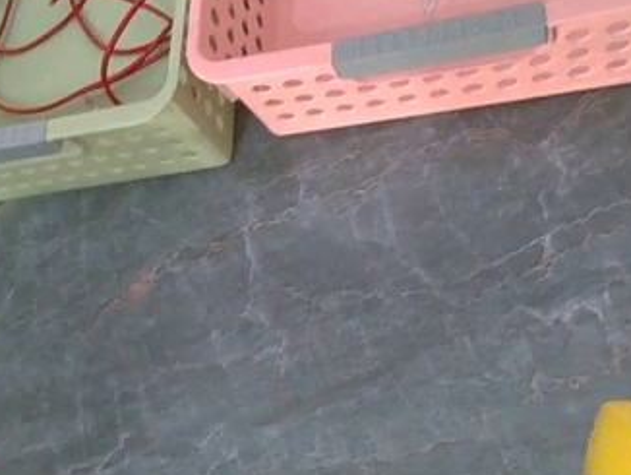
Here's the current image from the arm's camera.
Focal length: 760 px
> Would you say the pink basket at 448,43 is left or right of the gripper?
Right, as far as I can tell.
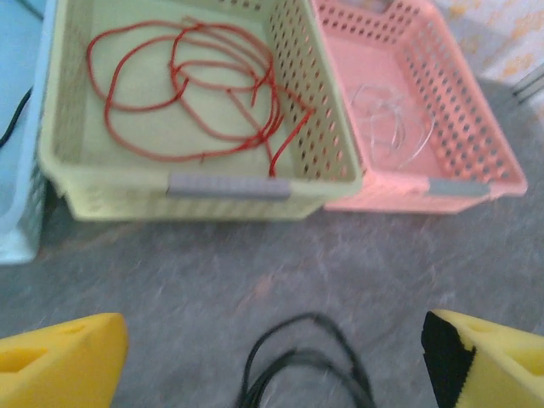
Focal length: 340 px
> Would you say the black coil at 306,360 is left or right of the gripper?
Right, as far as I can tell.
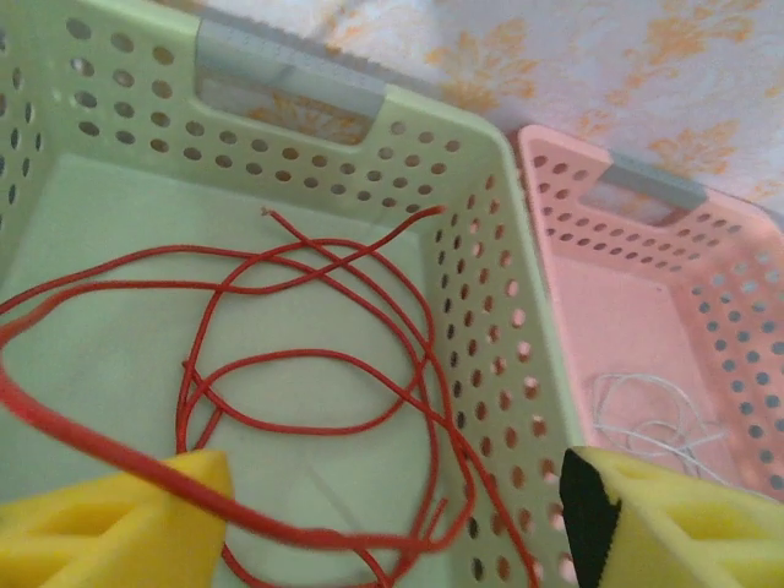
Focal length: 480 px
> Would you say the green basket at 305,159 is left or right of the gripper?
Left, as far as I can tell.
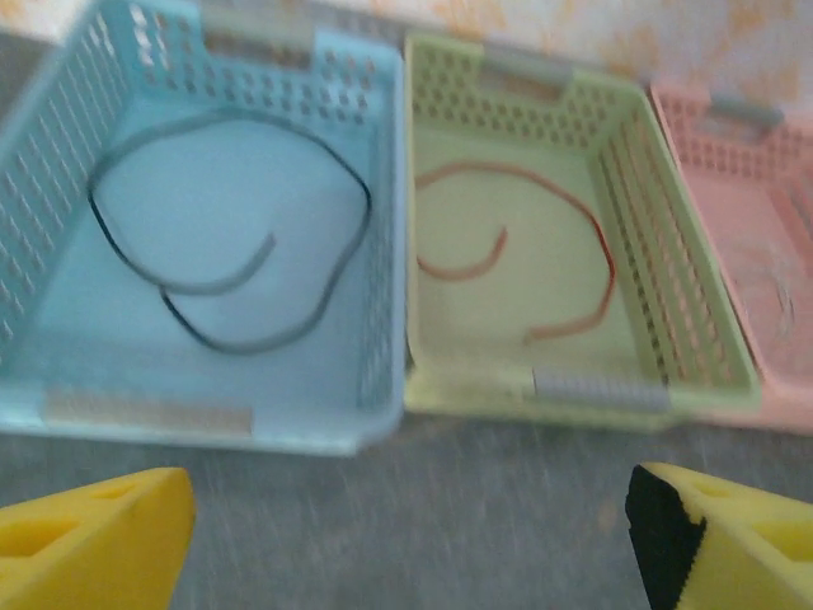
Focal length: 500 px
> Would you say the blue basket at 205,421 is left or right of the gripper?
Left, as far as I can tell.
